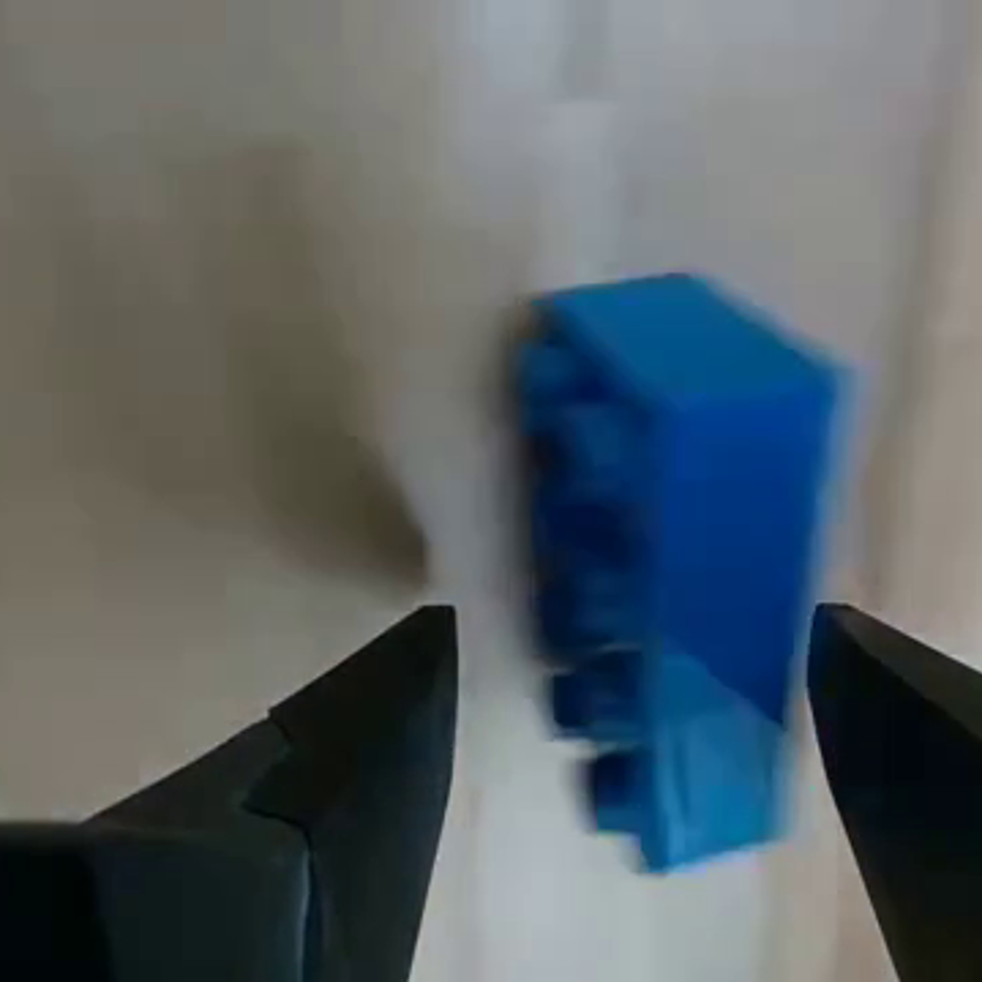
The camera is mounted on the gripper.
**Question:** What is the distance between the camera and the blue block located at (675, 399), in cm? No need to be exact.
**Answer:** Somewhere near 8 cm.

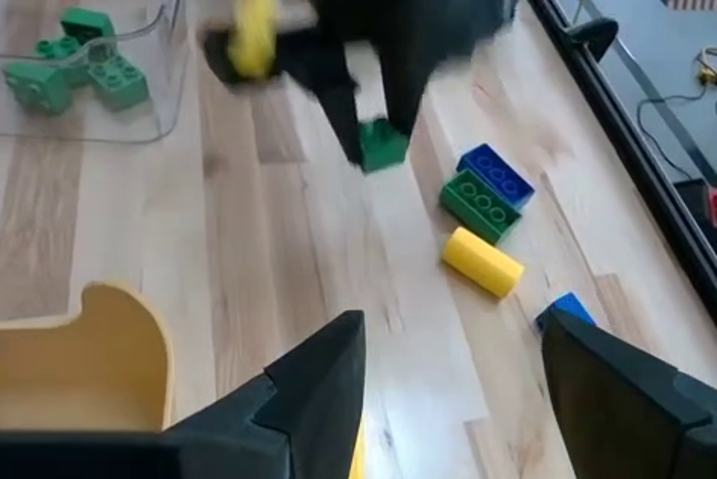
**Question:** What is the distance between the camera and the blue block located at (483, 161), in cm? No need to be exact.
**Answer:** Somewhere near 44 cm.

